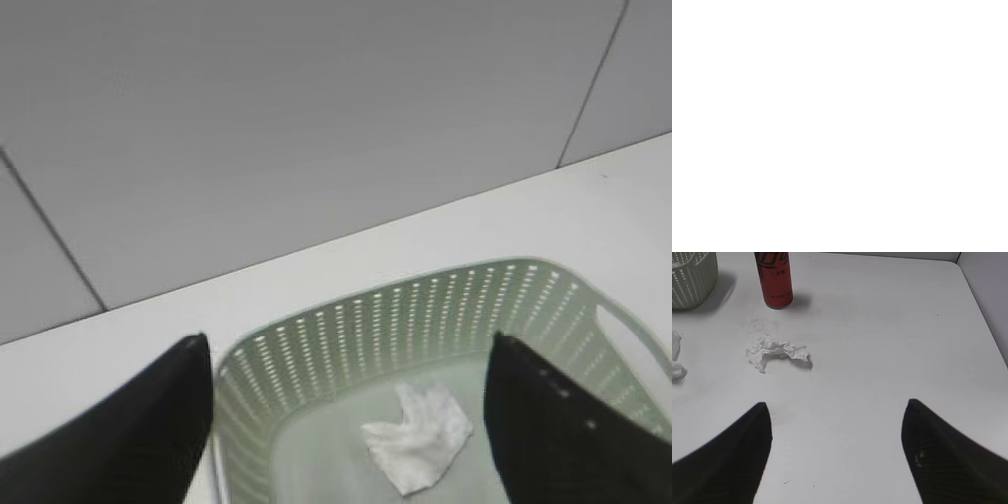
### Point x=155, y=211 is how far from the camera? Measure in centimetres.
41.5 centimeters.

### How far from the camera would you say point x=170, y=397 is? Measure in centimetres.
9.5 centimeters.

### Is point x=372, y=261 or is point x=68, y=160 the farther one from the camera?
Point x=372, y=261.

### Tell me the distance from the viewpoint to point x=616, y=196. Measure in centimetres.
45.4 centimeters.

